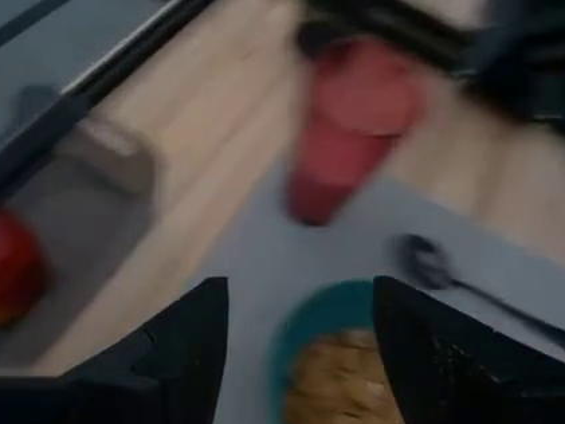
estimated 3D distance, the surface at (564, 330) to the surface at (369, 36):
15.8in
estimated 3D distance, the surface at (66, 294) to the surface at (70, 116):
5.8in
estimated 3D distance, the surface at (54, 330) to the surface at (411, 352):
12.7in
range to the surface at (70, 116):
14.0in
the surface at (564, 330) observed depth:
16.3in
